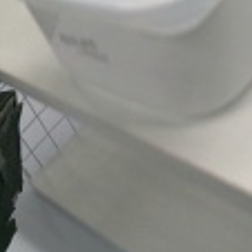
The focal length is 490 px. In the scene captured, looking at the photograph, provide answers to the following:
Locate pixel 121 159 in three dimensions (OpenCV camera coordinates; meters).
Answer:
(-0.004, 0.030, 0.453)

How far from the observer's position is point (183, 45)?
0.560 ft

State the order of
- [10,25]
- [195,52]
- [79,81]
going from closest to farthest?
[195,52] < [79,81] < [10,25]

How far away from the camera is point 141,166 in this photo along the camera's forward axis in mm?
440

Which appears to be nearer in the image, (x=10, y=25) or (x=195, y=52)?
(x=195, y=52)

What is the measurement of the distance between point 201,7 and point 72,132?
14.69 inches

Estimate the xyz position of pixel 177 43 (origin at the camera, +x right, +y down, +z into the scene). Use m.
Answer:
(0.018, -0.029, 0.169)

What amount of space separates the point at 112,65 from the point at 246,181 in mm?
71

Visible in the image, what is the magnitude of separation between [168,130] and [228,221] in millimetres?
198

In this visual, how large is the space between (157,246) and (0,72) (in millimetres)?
192

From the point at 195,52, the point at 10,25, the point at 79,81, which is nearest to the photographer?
the point at 195,52

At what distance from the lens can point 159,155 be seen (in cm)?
19.9

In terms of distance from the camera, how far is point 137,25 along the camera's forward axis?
163mm

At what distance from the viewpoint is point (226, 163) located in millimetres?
183

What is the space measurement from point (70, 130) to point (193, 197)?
0.572 ft

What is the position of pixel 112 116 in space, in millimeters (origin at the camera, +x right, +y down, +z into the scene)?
(-6, -4, 217)

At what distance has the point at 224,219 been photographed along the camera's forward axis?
37.9 centimetres

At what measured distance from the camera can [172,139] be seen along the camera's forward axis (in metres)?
0.198

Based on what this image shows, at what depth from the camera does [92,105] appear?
0.226 meters

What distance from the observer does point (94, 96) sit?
0.230m

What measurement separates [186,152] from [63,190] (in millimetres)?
278

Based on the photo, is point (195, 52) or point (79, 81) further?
point (79, 81)
